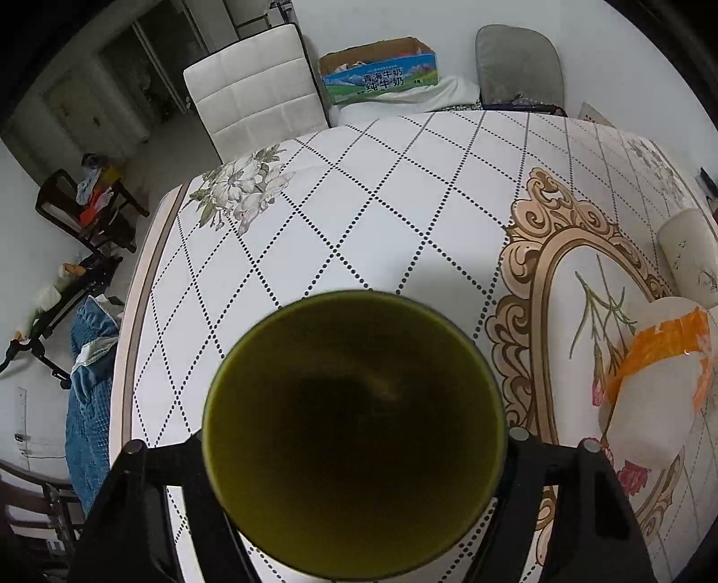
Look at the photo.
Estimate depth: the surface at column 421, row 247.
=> 0.19 m
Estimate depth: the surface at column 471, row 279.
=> 0.17 m
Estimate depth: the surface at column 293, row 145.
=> 0.27 m
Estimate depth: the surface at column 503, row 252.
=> 0.18 m
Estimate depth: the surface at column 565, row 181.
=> 0.20 m
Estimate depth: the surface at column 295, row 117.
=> 0.74 m
